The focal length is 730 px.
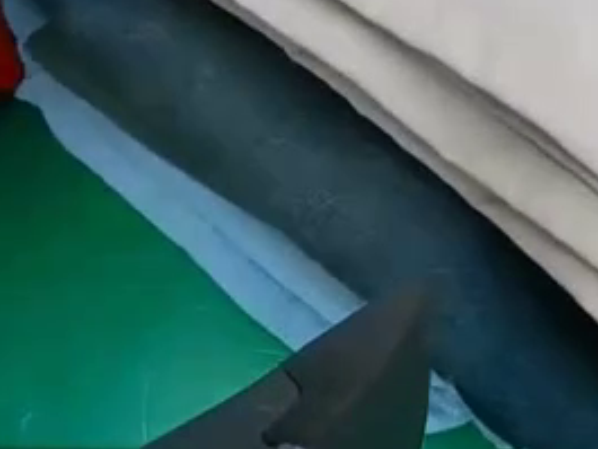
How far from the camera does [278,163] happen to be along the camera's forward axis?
0.199 meters

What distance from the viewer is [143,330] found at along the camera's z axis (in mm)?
286

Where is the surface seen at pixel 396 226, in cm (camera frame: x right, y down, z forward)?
(2.5, 0.1, 18.9)

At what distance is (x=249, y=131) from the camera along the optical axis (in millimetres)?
203

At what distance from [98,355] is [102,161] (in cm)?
8.1

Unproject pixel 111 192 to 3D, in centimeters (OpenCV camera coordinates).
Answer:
(-7.3, -1.3, 31.8)

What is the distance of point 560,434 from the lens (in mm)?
171

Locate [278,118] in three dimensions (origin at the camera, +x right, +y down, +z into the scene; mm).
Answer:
(-5, -29, 203)

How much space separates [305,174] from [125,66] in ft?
0.206

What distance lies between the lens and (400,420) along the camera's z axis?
85mm

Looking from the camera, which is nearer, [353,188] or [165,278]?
[353,188]

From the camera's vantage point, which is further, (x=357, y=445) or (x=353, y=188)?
(x=353, y=188)

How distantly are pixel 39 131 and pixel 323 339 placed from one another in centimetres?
27.7

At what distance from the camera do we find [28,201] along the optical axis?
1.038 ft

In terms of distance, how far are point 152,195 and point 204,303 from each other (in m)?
0.050

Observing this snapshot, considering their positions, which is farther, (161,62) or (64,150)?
(64,150)

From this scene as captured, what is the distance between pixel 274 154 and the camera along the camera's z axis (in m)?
0.200

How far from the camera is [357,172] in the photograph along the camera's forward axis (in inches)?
7.68

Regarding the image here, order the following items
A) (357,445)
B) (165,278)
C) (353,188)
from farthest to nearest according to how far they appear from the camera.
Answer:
(165,278), (353,188), (357,445)

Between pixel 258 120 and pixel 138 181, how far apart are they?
119mm

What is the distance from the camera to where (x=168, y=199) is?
303mm

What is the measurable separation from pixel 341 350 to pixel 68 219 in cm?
24.9

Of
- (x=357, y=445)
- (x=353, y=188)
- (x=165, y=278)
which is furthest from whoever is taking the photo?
(x=165, y=278)
